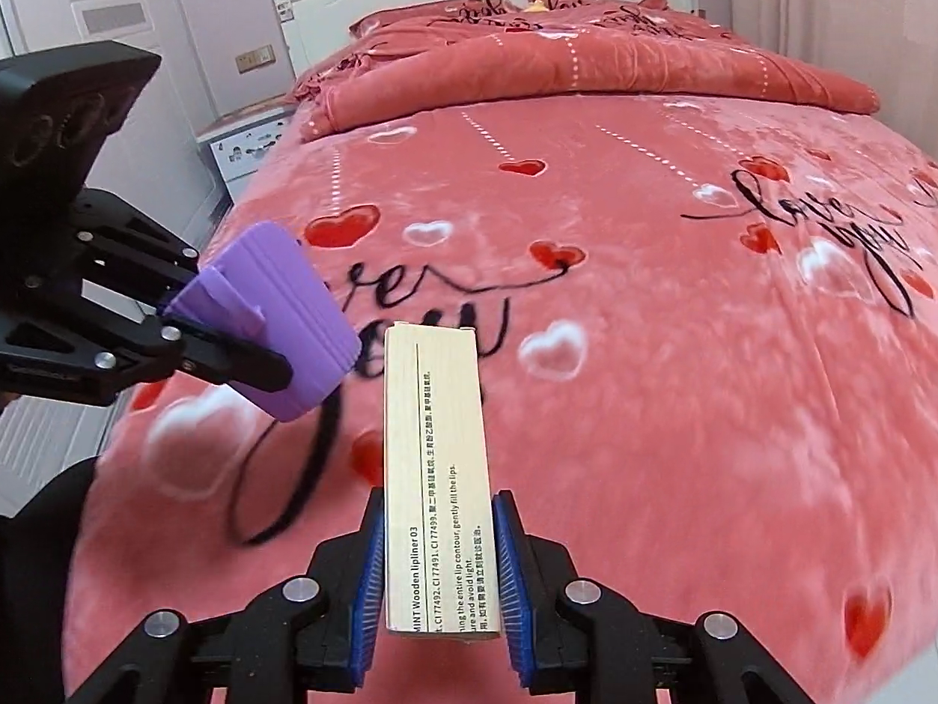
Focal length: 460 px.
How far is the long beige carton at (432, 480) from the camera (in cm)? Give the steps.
Physical size ≈ 2.6 cm
Edge pixels: (384, 481), (489, 480)
Size in the image = √((489 - 384)² + (481 - 480)²) = 105 px
Depth = focal length · physical size / size in the image = 460 · 2.6 / 105 = 11.4 cm
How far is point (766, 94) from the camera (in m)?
0.72
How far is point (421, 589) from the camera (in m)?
0.10
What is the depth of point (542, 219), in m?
0.41
